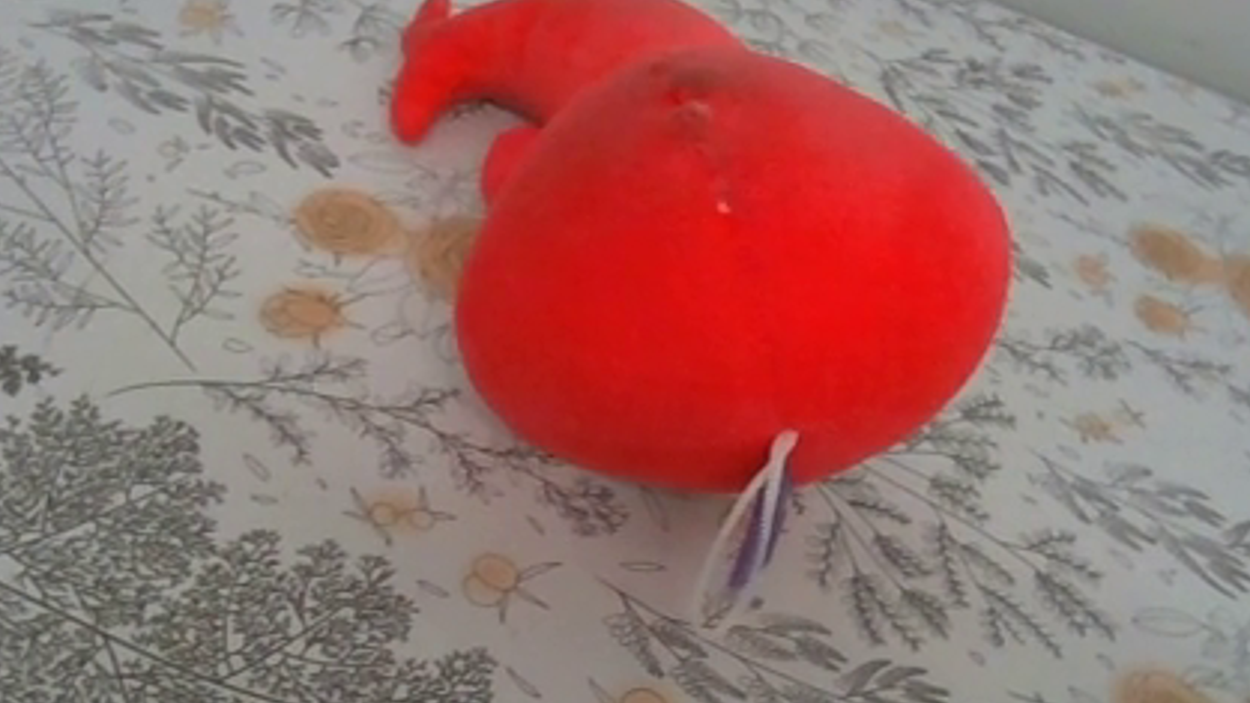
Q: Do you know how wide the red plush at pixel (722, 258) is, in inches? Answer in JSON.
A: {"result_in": 4.0}
